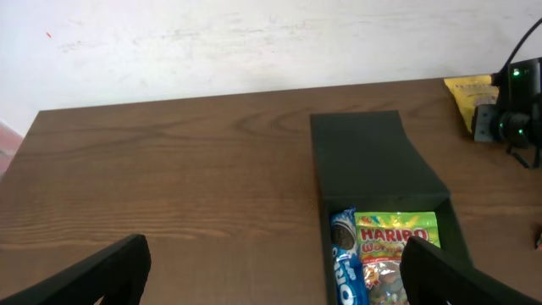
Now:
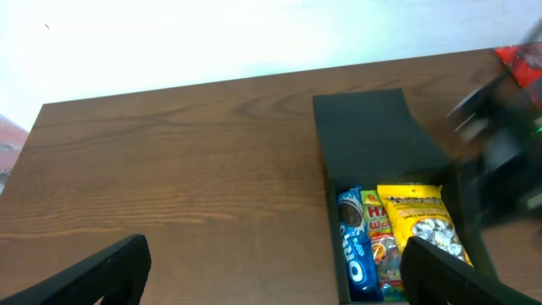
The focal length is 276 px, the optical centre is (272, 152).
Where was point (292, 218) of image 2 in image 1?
[285, 237]
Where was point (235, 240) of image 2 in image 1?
[226, 258]
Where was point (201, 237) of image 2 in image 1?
[192, 254]
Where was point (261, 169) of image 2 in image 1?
[256, 187]
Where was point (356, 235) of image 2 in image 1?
[348, 259]
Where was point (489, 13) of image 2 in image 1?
[482, 41]
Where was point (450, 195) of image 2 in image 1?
[445, 221]
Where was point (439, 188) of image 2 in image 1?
[432, 214]
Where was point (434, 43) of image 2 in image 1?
[430, 67]
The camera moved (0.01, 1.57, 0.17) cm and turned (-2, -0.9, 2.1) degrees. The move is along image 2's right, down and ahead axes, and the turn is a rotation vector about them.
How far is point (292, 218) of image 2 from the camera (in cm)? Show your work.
In image 1: (285, 237)
Lens distortion: small
Corrected for the turn = (285, 237) rotated by (2, 0.9, -2.1) degrees = (292, 226)
Parallax in y = 226 - 218 = 8 px, too small to triangulate
Depth: about 49.5 cm
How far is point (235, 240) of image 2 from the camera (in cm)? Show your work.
In image 1: (226, 258)
Lens distortion: small
Corrected for the turn = (226, 258) rotated by (2, 0.9, -2.1) degrees = (235, 248)
Parallax in y = 248 - 240 = 8 px, too small to triangulate
Depth: about 48.6 cm
